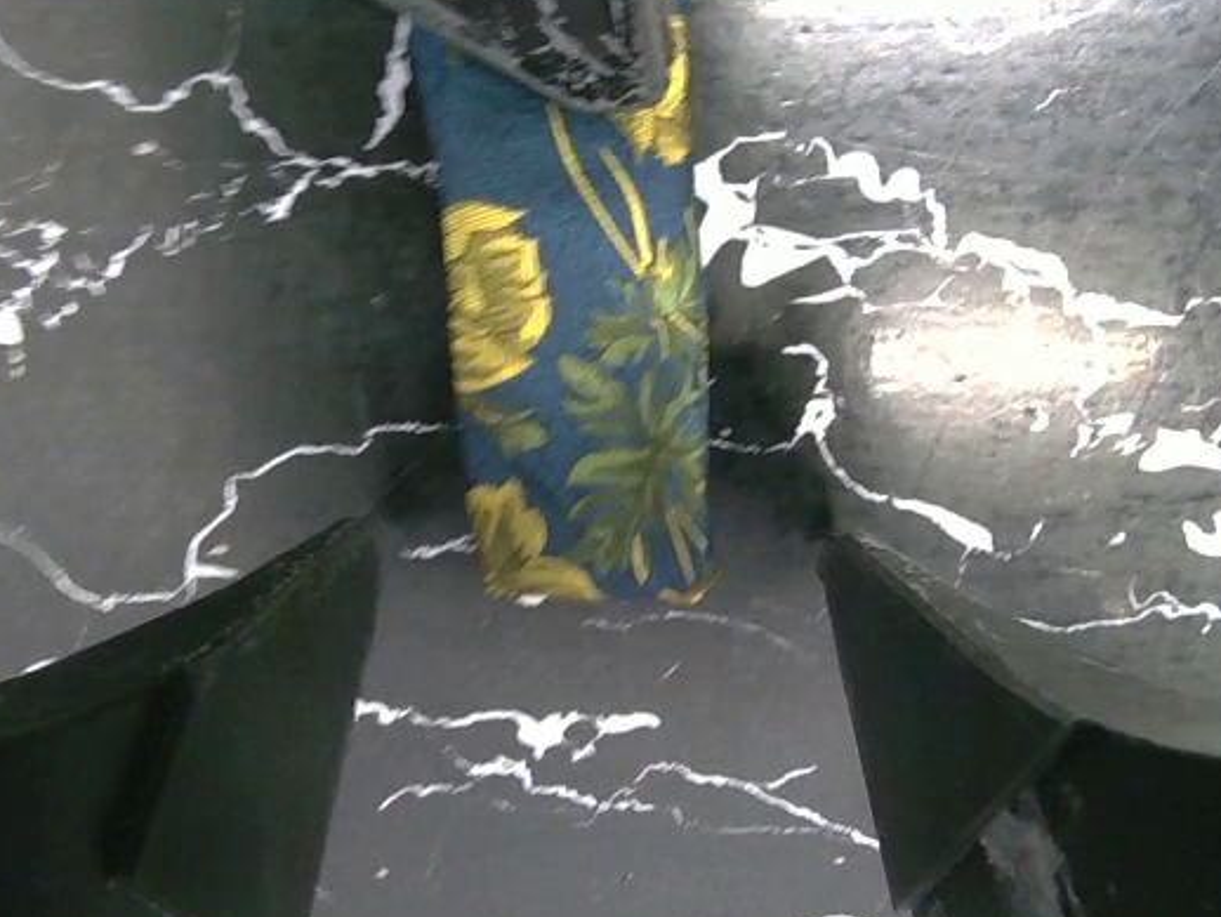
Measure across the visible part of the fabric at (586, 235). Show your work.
Real size ≈ 3.4 cm
Edges: (445, 247), (694, 227)
Apparent size = √((694 - 445)² + (247 - 227)²) = 250 px
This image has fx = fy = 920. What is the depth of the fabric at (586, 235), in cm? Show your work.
Depth = focal length · real size / apparent size = 920 · 3.4 / 250 = 12.5 cm
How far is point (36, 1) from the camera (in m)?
0.129
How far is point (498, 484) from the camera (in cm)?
13.4
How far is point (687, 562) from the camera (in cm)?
13.9
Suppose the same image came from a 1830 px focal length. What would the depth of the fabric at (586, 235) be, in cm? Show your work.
Depth = focal length · real size / apparent size = 1830 · 3.4 / 250 = 24.9 cm
